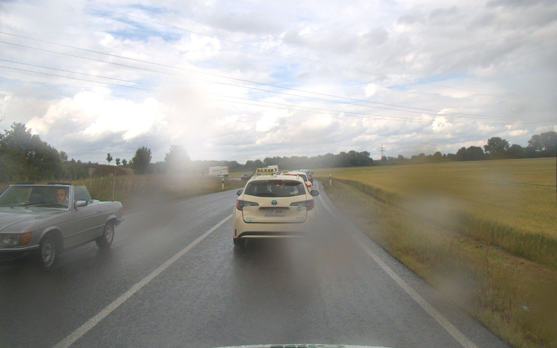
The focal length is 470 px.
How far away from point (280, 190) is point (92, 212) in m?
3.51

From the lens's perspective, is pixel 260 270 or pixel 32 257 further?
pixel 260 270

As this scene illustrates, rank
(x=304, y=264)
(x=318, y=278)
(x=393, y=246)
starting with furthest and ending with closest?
(x=393, y=246) > (x=318, y=278) > (x=304, y=264)

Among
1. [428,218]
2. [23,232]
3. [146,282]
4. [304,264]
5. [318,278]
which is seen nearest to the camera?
[146,282]

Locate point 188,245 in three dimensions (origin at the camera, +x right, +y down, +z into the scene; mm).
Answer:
(-2021, 1511, 10008)

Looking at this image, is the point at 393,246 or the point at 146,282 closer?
the point at 146,282

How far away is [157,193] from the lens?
33080 mm

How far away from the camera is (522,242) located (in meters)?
12.4

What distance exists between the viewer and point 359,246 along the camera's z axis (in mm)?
9810

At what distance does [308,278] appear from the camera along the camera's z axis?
866cm

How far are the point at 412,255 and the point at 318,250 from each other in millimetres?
1718

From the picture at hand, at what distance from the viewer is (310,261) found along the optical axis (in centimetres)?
835

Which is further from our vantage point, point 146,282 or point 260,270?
point 260,270

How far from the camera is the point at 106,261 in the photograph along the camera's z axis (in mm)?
8075

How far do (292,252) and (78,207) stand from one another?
4.05 metres

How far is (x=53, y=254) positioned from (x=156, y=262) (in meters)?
1.61

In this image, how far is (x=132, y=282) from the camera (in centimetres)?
662

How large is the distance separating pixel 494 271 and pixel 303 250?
134 inches

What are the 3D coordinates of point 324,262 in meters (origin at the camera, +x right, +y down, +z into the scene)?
(0.72, 1.51, 8.08)

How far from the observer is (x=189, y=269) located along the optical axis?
25.1 ft

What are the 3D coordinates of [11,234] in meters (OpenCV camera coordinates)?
(-4.12, 0.92, 7.11)

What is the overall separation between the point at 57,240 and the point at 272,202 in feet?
12.0

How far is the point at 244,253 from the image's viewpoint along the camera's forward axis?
896 centimetres
